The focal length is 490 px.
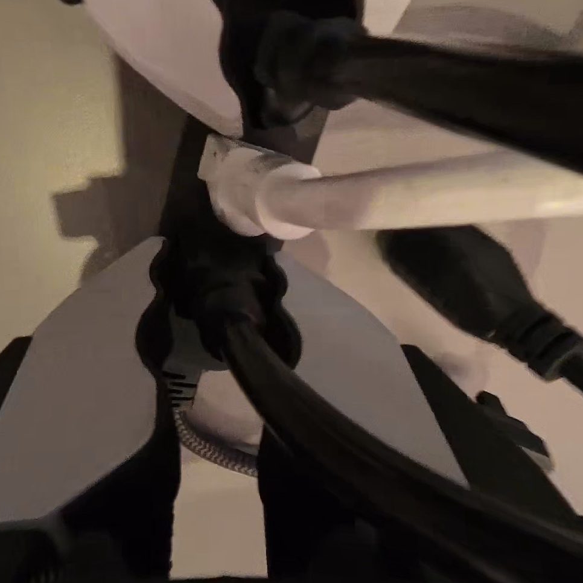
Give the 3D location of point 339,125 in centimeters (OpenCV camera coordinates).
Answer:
(1.5, -5.7, 16.8)

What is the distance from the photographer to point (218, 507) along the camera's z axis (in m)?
0.221

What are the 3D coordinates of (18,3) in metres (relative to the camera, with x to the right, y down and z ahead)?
(-0.078, -0.082, 0.128)

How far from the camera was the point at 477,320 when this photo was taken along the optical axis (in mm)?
155

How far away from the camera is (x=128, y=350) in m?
0.088

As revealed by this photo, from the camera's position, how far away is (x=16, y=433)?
0.071m

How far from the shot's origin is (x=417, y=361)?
0.309ft

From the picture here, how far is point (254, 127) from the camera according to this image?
120 mm

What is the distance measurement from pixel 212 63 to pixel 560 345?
0.119m

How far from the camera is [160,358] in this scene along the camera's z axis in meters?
0.103

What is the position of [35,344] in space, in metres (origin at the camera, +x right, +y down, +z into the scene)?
(-0.049, 0.010, 0.088)

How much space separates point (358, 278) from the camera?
19.4cm

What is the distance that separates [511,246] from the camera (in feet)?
0.680
